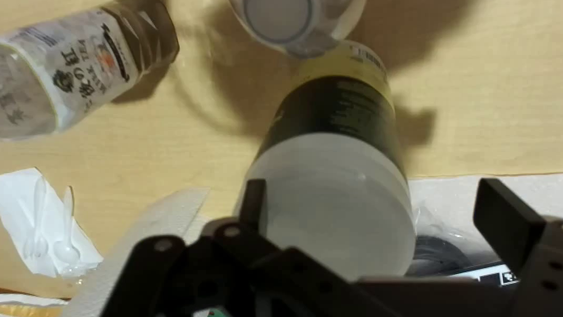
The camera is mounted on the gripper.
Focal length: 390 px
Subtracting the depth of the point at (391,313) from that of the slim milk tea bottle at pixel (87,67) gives 17.0 centimetres.
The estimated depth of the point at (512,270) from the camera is 13.0 centimetres.
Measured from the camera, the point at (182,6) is 34.4 centimetres away.
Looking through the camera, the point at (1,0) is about 37.1 centimetres away.
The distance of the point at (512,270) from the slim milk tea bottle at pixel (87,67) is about 24.8 centimetres.
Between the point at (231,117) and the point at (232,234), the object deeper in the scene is the point at (231,117).
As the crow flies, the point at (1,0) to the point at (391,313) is 44.4 centimetres.
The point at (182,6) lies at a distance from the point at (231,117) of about 11.1 centimetres.
